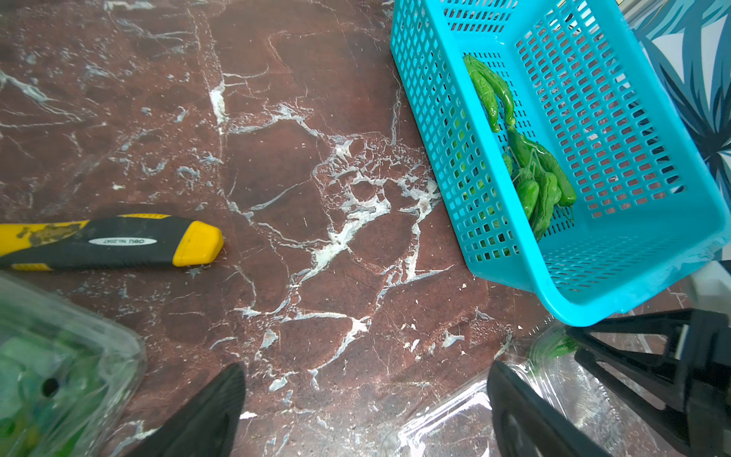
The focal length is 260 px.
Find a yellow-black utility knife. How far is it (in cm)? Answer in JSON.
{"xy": [130, 240], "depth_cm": 17.4}
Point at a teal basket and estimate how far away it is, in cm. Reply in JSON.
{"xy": [643, 227], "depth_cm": 28.1}
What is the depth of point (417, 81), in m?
0.26
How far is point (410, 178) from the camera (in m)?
0.28
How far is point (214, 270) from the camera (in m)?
0.20
